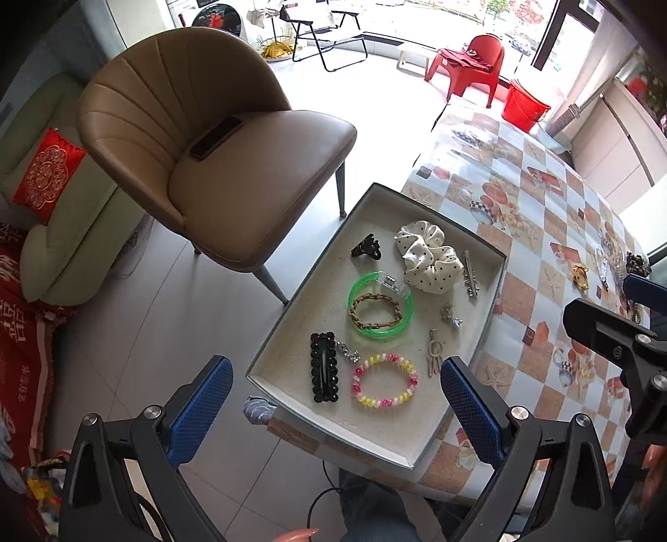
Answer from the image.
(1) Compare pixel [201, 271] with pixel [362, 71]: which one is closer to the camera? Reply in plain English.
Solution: Of pixel [201, 271] and pixel [362, 71], the one in front from the camera's view is pixel [201, 271].
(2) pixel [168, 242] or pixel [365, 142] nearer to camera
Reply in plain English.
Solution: Weighing pixel [168, 242] against pixel [365, 142] for camera distance, the nearer is pixel [168, 242].
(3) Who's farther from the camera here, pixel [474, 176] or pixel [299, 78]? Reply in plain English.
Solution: Depth comparison of pixel [474, 176] and pixel [299, 78]: the farther is pixel [299, 78].
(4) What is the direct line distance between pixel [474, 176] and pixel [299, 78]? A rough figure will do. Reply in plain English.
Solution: The Euclidean distance from pixel [474, 176] to pixel [299, 78] measures 65 in.
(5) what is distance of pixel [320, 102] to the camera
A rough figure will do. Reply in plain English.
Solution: Along the camera's viewing axis, pixel [320, 102] is 48 in out.
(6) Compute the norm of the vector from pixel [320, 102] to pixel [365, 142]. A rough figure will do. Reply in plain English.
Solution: The distance separating pixel [320, 102] and pixel [365, 142] is roughly 18 in.
